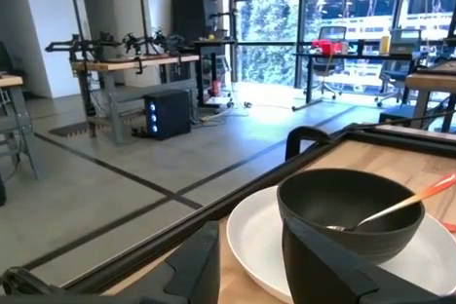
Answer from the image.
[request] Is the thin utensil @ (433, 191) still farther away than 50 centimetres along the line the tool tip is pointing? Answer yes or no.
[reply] No.
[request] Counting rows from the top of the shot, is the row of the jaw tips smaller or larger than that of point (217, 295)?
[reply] Smaller.
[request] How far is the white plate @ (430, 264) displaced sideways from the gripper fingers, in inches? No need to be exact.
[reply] right by 8
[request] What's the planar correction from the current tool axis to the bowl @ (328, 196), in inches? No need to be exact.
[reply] right by 5, then down by 4
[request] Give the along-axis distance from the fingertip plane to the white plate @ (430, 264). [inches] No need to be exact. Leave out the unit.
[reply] 7
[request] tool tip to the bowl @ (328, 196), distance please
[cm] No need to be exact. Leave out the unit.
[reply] 31
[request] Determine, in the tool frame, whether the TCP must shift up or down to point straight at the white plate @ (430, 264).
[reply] down
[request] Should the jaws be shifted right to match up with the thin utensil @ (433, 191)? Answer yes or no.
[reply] Yes.
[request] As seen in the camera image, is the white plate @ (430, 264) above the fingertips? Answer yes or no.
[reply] No.
